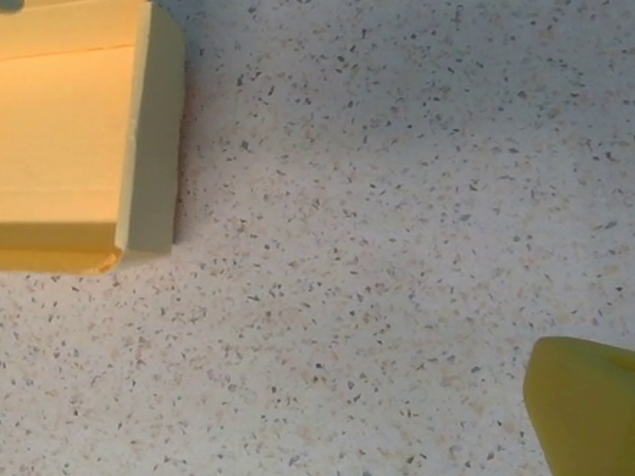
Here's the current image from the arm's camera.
the box near (33,137) horizontal side vs hand	left
the box near (33,137) forward distance from tips along the tool axis (m)	0.190
